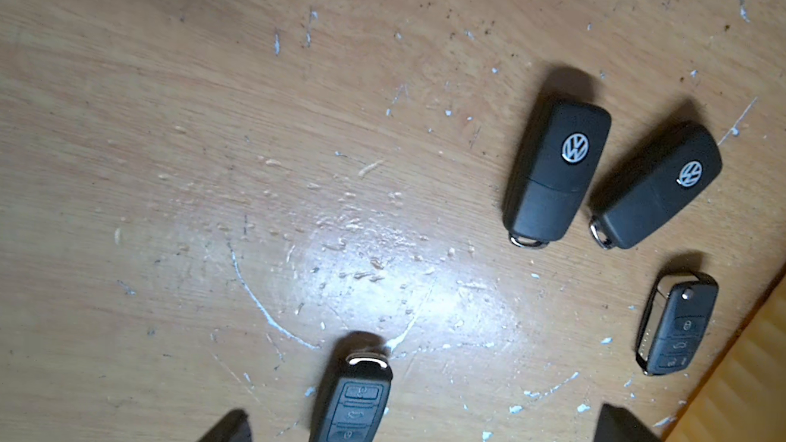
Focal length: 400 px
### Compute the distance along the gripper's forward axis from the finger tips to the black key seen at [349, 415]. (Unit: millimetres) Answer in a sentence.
Measured along the approach axis, the fingertips are short of the black key seen at [349, 415] by 76 mm.

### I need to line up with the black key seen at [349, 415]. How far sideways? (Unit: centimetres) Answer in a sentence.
To be in line with the black key seen at [349, 415], the fingertips should slide 3.6 cm to the left.

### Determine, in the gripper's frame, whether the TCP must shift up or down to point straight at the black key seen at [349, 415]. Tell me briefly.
Move down.

